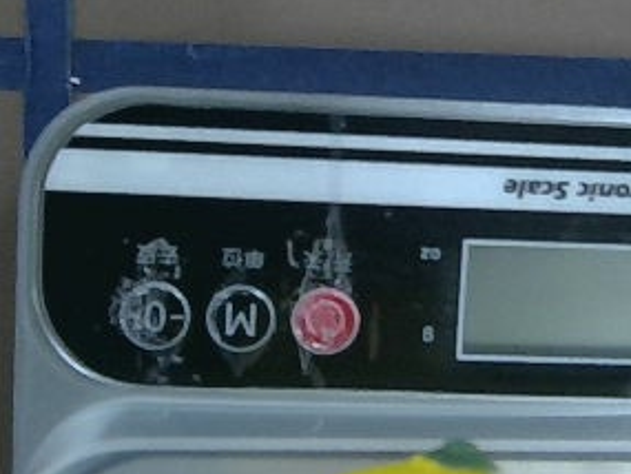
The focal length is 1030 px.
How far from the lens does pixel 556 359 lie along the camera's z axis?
7.10 inches

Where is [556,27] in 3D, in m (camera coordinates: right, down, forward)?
(0.046, -0.040, 0.192)

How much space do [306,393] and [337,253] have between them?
0.081 ft

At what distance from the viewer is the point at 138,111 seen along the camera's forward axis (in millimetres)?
172

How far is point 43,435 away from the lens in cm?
18.0

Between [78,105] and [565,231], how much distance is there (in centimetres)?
8.6

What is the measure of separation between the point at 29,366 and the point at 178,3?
70 mm

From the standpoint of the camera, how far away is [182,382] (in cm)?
17.8

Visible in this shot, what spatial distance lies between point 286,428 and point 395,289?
1.17 inches

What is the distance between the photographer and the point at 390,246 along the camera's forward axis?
0.176 meters

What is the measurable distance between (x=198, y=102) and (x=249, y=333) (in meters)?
0.040

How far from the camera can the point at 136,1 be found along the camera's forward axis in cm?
18.8

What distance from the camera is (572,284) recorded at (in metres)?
0.178

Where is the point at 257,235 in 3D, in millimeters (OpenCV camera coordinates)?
(-10, 0, 175)

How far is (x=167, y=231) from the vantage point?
0.573ft

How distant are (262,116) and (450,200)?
0.035m

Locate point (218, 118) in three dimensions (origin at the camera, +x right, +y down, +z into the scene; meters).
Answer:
(-0.016, -0.020, 0.173)

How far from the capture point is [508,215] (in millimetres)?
176
